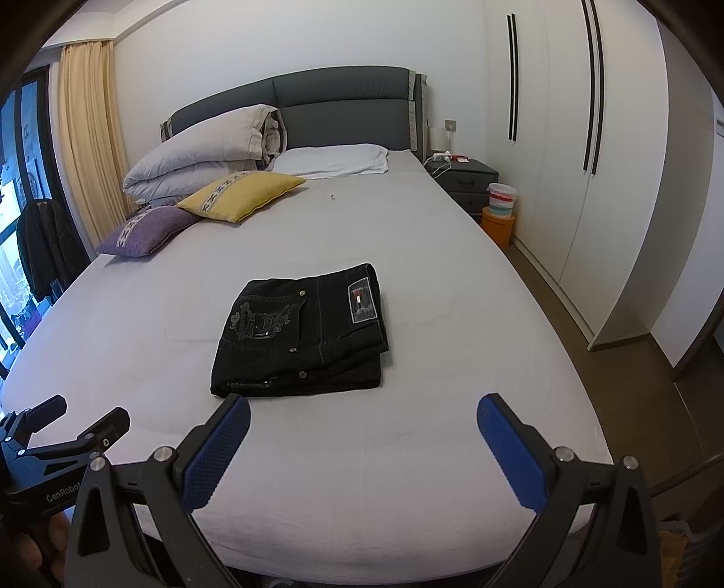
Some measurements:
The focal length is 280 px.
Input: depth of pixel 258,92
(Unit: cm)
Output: 137.0 cm.
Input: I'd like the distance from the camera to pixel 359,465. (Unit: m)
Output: 0.301 m.
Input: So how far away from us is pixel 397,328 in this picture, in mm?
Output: 478 mm.
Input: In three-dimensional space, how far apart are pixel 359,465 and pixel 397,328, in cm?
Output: 24.5 cm.
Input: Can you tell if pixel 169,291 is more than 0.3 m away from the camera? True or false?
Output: True.
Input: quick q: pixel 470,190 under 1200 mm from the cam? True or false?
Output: False.
